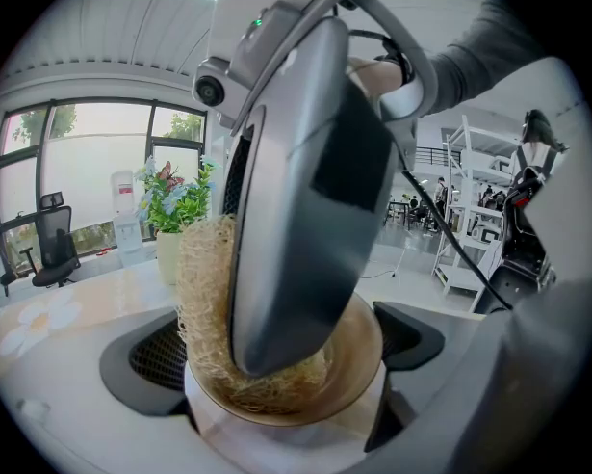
[INFO] less depth (pixel column 395, row 242 vs pixel column 364, row 294): pixel column 364, row 294
[INFO] sensor-to-pixel column 396, row 240 distance: 8 feet
[INFO] pixel column 212, row 210 vs pixel column 404, row 288 nearer: pixel column 404, row 288
[INFO] pixel column 210, row 144 distance to camera: 6 feet
[INFO] measured distance pixel column 364, row 294 to pixel column 387, row 254: 3 feet
[INFO] depth at pixel column 387, row 254: 7 feet
